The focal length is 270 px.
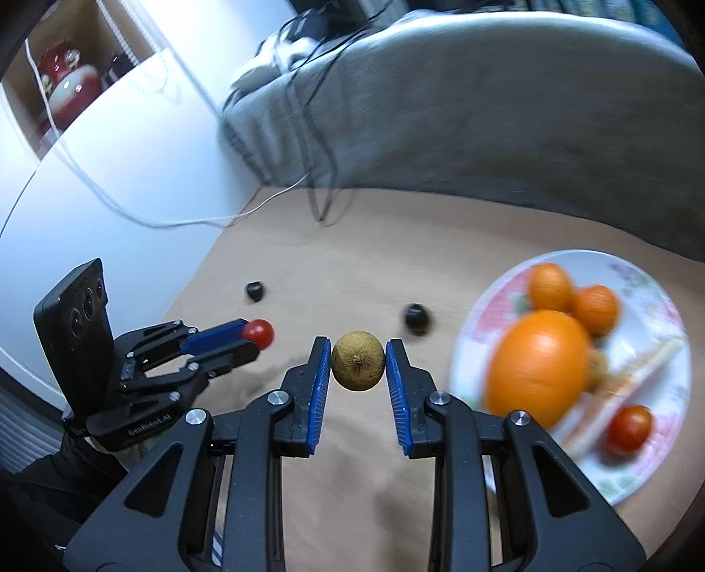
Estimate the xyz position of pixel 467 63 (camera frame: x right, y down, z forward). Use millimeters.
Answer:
(87, -167, 148)

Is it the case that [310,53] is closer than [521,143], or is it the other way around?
[521,143]

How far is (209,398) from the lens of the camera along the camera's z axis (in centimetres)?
25.3

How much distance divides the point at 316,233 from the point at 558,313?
290 millimetres

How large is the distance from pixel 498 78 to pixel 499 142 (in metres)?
0.062

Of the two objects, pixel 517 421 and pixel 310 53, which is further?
pixel 310 53

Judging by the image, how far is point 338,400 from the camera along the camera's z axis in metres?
0.201

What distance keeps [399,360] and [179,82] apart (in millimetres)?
546

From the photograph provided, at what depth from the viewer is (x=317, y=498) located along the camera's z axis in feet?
0.496

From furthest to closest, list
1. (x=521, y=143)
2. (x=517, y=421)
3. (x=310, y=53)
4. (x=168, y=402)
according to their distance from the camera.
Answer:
(x=310, y=53)
(x=521, y=143)
(x=168, y=402)
(x=517, y=421)

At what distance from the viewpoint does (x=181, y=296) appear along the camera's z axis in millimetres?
415

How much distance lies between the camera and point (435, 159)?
0.843 ft

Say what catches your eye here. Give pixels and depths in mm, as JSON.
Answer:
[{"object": "brownish fruit", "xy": [358, 361], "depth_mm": 113}]

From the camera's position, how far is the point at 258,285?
1.033ft

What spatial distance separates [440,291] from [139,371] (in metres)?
0.255

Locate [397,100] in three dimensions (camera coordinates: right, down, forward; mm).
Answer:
(40, -170, 217)

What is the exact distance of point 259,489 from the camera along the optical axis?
0.043 m

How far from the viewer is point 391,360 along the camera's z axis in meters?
0.104
